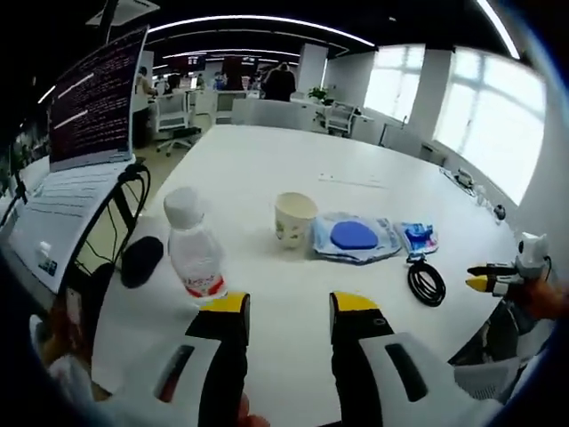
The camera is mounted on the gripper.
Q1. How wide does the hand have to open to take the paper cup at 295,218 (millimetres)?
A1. 61 millimetres.

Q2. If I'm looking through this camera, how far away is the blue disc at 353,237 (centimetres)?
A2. 36.7 centimetres.

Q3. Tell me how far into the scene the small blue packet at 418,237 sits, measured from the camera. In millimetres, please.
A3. 387 millimetres.

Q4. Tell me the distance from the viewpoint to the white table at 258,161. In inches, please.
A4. 23.9 inches.

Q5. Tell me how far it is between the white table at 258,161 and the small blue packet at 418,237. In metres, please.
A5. 0.532 metres.

